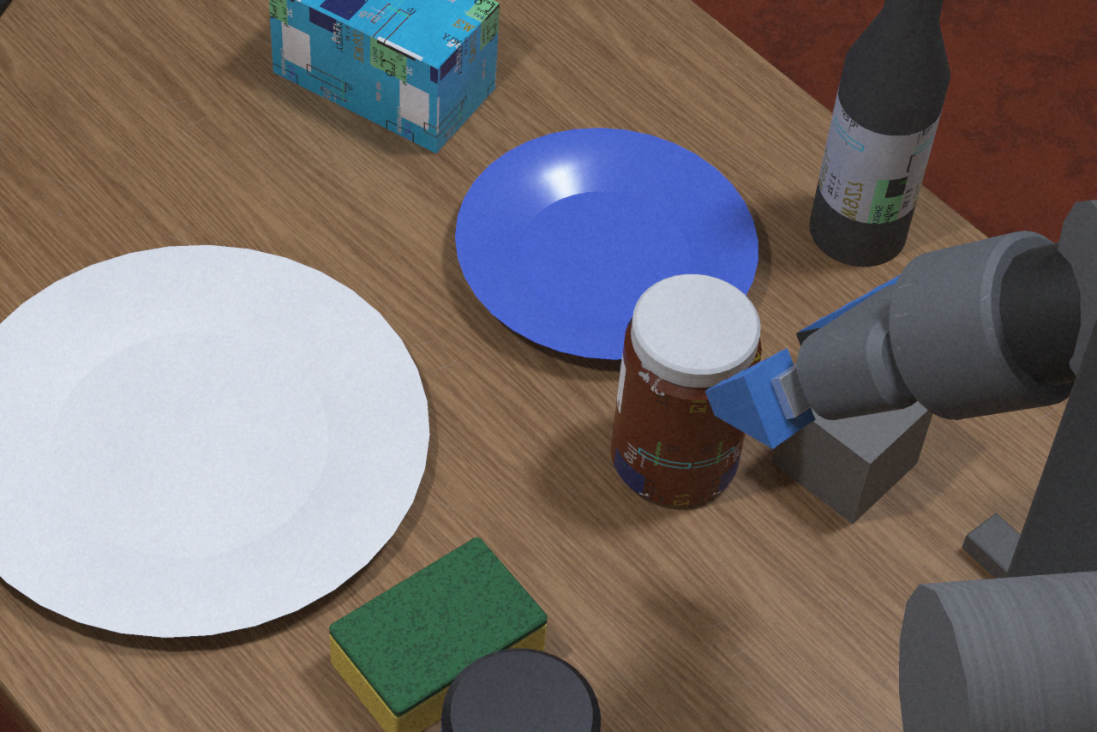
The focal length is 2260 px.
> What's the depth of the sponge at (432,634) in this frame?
It's 1.15 metres away.
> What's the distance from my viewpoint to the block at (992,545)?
That's 1.23 metres.
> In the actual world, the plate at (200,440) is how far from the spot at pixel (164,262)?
About 0.12 metres apart.
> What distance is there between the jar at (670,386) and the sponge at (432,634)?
That's roughly 0.18 metres.
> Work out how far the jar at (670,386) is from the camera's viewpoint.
Close to 1.17 metres.
